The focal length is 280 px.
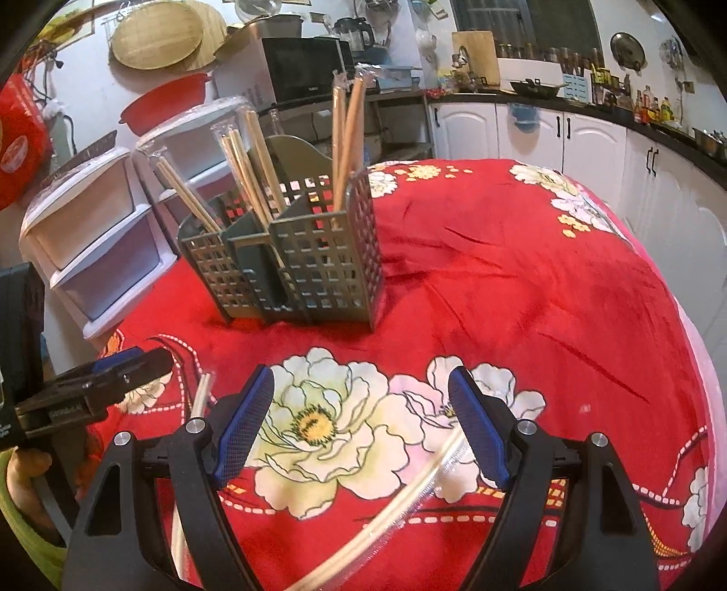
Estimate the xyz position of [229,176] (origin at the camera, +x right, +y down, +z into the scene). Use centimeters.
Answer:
(-37.0, -34.5, 67.1)

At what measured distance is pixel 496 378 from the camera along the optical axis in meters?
0.171

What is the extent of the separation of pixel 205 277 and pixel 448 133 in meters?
1.714

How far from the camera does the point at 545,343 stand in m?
0.178

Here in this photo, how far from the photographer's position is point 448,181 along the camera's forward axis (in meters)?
0.439

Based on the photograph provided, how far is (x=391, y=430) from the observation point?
0.536 feet

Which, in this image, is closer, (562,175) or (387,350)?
(387,350)

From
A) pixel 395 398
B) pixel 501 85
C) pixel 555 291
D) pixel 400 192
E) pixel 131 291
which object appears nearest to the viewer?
pixel 395 398

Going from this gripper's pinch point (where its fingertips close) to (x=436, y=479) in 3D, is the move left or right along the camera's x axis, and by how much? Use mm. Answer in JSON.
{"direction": "right", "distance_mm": 42}

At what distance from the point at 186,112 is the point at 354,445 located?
77.8cm

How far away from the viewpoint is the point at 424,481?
5.14 inches

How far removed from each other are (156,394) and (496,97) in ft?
5.965

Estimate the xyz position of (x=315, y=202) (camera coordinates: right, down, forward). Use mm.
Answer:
(-42, -89, 245)

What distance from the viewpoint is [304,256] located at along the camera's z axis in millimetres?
204

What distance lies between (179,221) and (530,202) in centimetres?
79.8

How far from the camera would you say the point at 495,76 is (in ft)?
4.448

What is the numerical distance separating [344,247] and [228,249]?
0.100 metres

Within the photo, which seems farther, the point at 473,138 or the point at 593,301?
the point at 473,138

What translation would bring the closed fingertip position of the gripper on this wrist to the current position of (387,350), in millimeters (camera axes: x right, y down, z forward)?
(20, 3, 84)

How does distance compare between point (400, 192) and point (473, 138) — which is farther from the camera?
point (473, 138)

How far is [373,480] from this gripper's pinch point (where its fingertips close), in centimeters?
7.2

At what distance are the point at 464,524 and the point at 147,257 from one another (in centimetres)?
80.2

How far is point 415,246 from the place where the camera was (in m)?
0.304

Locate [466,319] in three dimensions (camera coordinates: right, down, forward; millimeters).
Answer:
(85, 16, 213)

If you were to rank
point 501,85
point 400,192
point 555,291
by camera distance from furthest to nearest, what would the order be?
point 501,85, point 400,192, point 555,291

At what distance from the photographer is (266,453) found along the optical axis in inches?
6.36

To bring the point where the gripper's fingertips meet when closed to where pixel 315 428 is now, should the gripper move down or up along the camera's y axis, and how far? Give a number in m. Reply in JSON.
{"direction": "down", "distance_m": 0.051}
